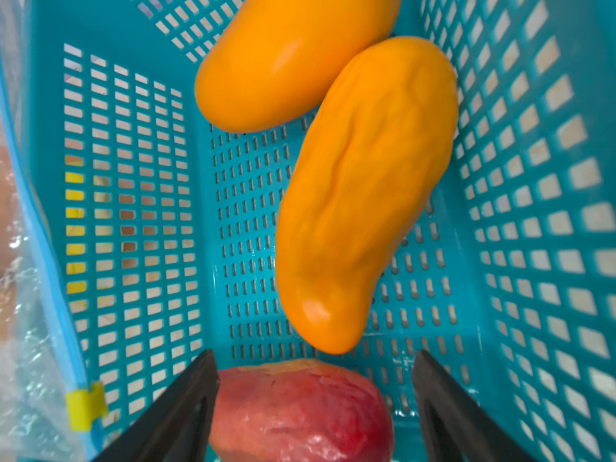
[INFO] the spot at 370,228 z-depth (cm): 12
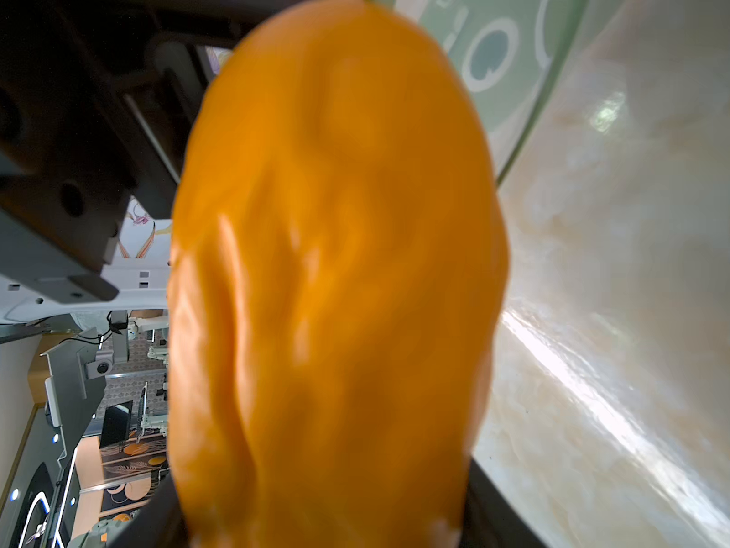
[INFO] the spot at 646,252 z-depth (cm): 15
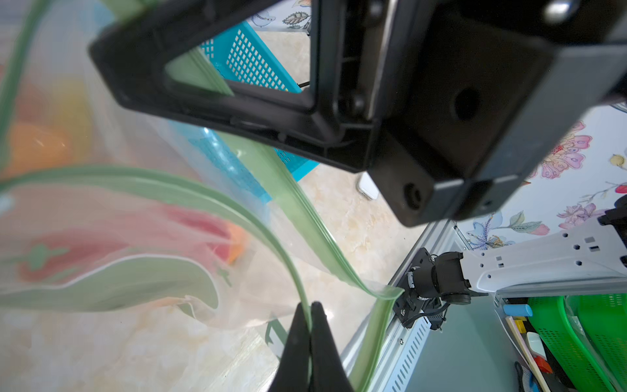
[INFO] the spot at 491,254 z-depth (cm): 36
